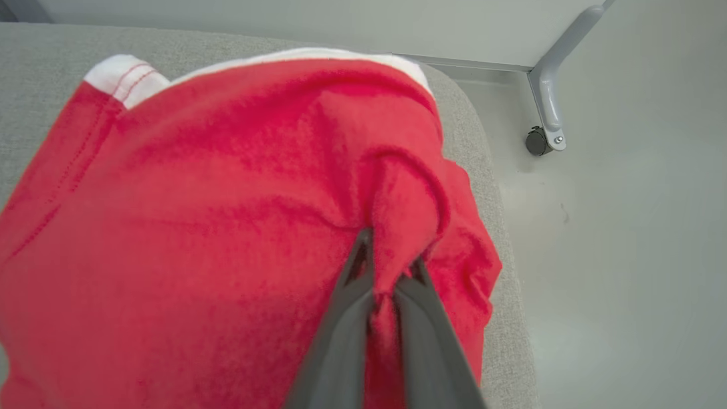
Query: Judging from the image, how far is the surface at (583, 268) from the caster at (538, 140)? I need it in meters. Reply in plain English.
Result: The 3D distance between the surface at (583, 268) and the caster at (538, 140) comes to 0.259 m.
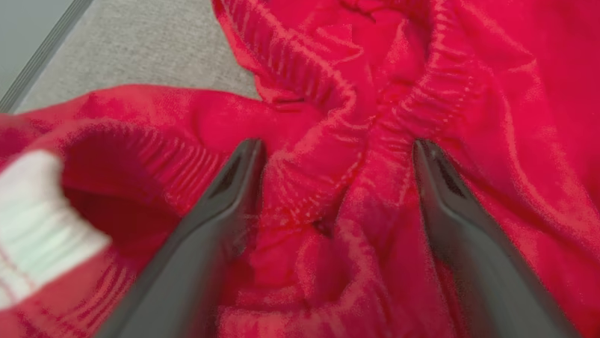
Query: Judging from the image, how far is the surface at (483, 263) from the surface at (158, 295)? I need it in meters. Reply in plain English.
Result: The 3D distance between the surface at (483, 263) and the surface at (158, 295) comes to 0.059 m.
